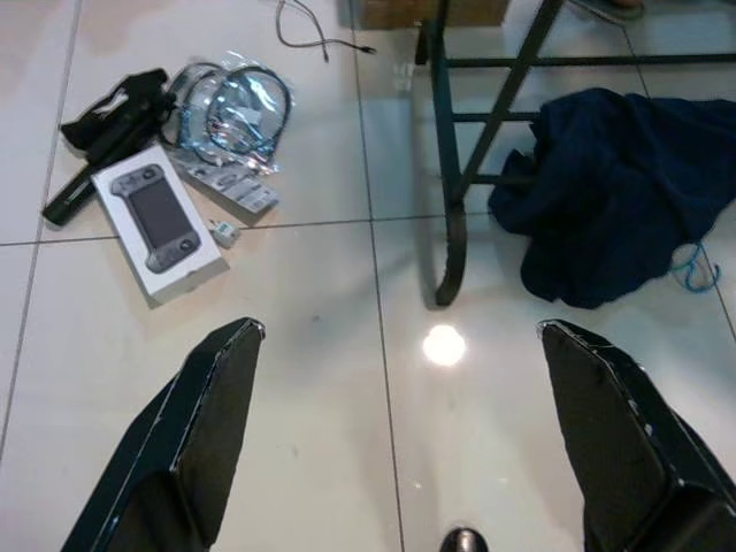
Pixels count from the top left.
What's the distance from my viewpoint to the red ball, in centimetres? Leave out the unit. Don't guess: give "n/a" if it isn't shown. n/a
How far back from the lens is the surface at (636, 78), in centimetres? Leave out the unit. 92.4
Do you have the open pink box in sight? No
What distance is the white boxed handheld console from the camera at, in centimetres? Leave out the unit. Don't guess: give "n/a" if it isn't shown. 74.6
